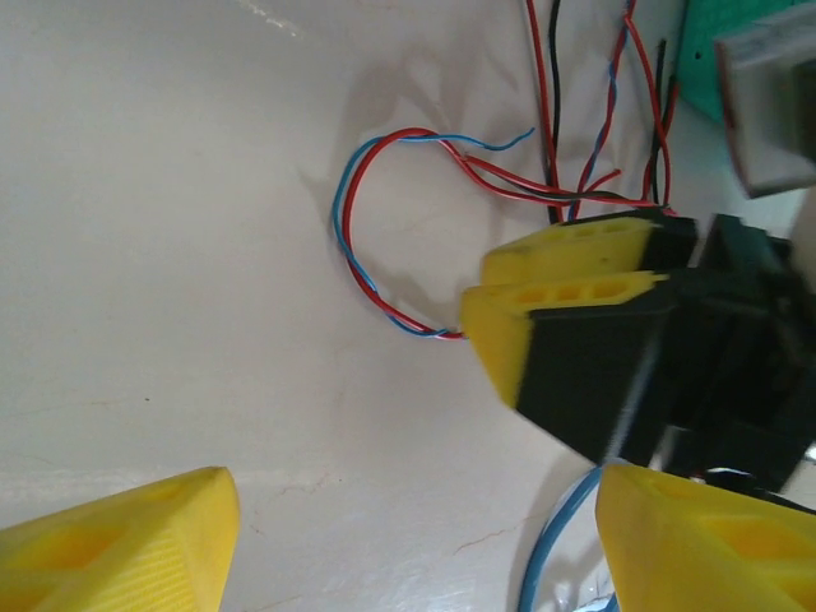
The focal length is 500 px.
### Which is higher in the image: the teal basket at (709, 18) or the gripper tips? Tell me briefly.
In the image, the teal basket at (709, 18) appears higher than the gripper tips.

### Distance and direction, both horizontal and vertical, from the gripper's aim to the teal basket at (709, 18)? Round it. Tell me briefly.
Just 19 centimetres to the right and 10 centimetres up.

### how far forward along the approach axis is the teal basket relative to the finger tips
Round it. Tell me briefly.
30 centimetres more.

